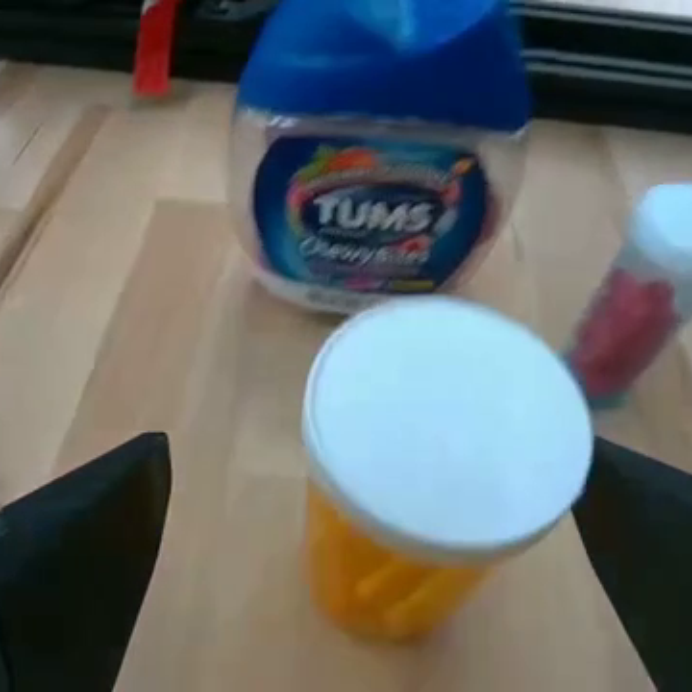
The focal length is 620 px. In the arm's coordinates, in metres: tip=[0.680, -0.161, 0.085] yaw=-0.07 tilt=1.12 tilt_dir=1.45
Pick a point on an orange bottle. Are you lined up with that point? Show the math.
Orange bottle: pixel (435, 471)
Spot straight below the gripper: (372, 460)
Error right in the picture ≈ 0.006 m
Error up in the picture ≈ -0.012 m
Picture right, in the arm's axes = (cos(yaw), sin(yaw)) = (cos(-0.07), sin(-0.07)) = (0.998, -0.070)
Picture up, in the arm's axes = (-sin(yaw), cos(yaw)) = (0.070, 0.998)
Move = error right × picture right + error up × picture up = 0.006 × (0.998, -0.070) + (-0.012) × (0.070, 0.998) = (0.005, -0.012) m
Target = tip + move = (0.680, -0.161) + (0.005, -0.012) = (0.685, -0.173) m
Length of the move = √(0.005² + (-0.012)²) = 0.013 m
Lined up (within 0.02 m)? 0.013 < 0.02, so yes
